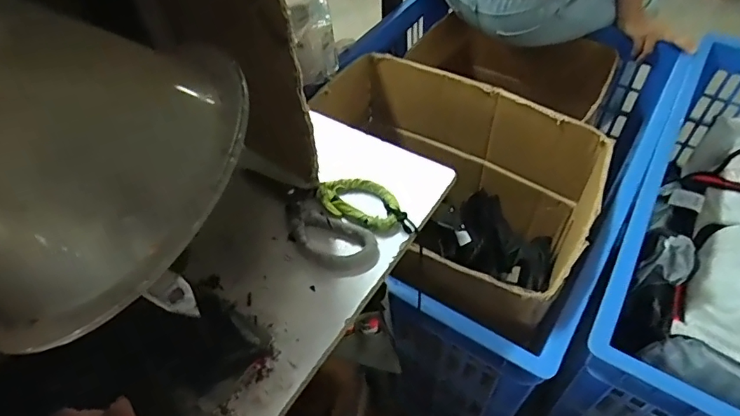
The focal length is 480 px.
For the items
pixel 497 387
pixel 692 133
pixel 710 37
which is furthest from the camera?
pixel 692 133

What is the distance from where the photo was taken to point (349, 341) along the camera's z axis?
66.2cm

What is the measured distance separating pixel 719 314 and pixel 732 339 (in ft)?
0.261

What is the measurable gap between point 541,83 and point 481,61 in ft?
0.668

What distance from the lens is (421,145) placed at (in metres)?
1.046

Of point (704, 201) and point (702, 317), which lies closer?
point (702, 317)

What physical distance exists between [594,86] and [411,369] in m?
0.739

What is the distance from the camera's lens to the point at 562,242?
92.7cm

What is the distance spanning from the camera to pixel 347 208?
0.503 metres

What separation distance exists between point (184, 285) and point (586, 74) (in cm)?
105.6

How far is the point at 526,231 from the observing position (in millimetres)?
1041

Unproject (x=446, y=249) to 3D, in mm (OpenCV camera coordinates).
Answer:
(141, 75, 890)

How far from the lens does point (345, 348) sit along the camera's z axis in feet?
2.251

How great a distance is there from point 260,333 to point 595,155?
64.8 centimetres

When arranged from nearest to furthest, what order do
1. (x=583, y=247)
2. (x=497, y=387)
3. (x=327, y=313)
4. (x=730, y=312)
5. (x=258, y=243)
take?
(x=327, y=313)
(x=258, y=243)
(x=583, y=247)
(x=497, y=387)
(x=730, y=312)

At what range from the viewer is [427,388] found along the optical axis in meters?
0.931

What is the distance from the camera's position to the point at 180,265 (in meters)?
0.496

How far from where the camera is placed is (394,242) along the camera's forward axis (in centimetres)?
48.9

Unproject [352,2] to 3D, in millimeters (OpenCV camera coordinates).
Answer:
(-73, -861, 2023)

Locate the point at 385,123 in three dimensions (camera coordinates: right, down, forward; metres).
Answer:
(0.034, -0.182, 1.043)

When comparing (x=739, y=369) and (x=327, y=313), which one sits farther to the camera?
(x=739, y=369)

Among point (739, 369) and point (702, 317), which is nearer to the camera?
point (739, 369)

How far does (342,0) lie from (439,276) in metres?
1.688
